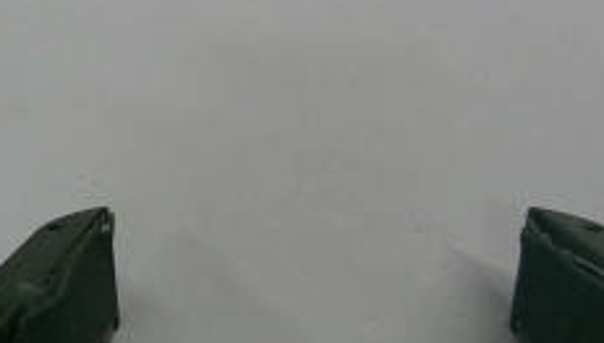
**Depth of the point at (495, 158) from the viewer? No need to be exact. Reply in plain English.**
The point at (495, 158) is at a depth of 5 inches.

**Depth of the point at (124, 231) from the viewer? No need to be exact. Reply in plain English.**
The point at (124, 231) is at a depth of 4 inches.

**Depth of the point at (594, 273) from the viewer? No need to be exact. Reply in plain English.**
The point at (594, 273) is at a depth of 3 inches.

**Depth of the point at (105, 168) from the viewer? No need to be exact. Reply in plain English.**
The point at (105, 168) is at a depth of 5 inches.

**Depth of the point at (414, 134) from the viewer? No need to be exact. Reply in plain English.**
The point at (414, 134) is at a depth of 5 inches.

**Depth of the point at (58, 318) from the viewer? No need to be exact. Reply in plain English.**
The point at (58, 318) is at a depth of 3 inches.

